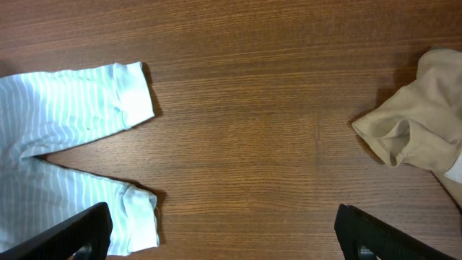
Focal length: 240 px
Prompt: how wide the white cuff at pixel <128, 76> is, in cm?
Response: 3.6 cm.

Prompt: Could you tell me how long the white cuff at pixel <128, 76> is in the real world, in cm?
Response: 6.9 cm.

